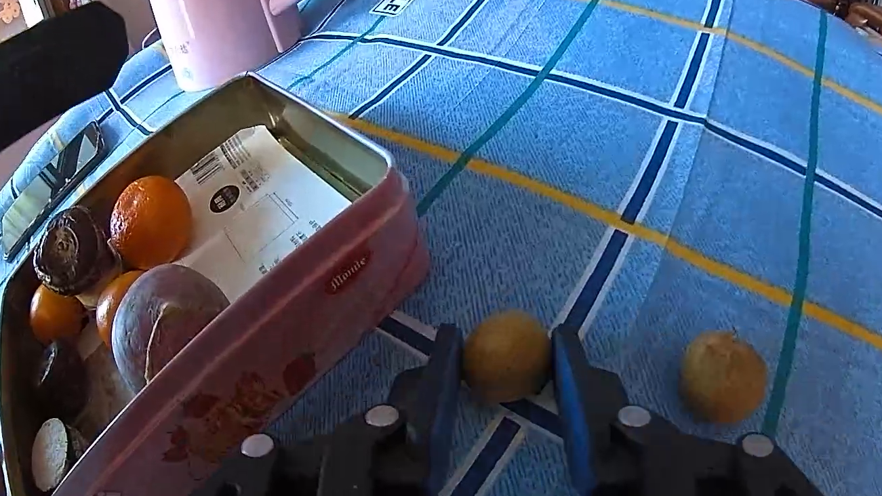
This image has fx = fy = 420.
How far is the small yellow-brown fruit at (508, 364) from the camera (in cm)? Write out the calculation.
Real span ≈ 2.6 cm
Endpoints: (500, 311), (514, 402)
Span in pixels = √((514 - 500)² + (402 - 311)²) = 92 px
Depth = focal length · real span / span in pixels = 420 · 2.6 / 92 = 11.9 cm
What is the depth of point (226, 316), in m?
0.086
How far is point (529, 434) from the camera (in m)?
0.111
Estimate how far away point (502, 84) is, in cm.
22.2
